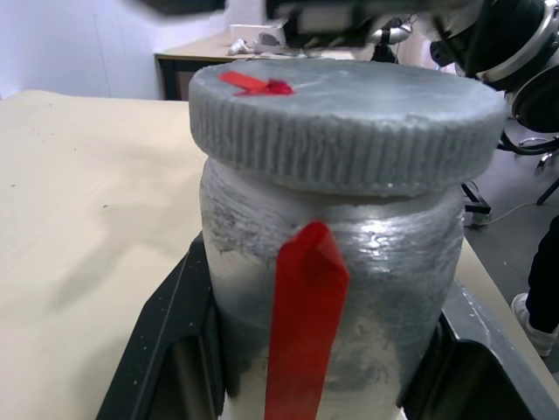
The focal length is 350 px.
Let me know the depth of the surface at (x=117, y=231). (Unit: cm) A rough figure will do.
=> Roughly 28 cm
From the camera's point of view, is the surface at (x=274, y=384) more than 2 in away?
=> Yes
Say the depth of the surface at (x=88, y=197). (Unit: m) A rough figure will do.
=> Roughly 0.33 m
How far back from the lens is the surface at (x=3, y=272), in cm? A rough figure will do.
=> Roughly 24 cm
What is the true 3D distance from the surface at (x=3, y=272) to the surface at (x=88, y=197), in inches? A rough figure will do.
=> Roughly 4 in
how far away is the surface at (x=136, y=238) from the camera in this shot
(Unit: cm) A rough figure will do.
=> Roughly 28 cm
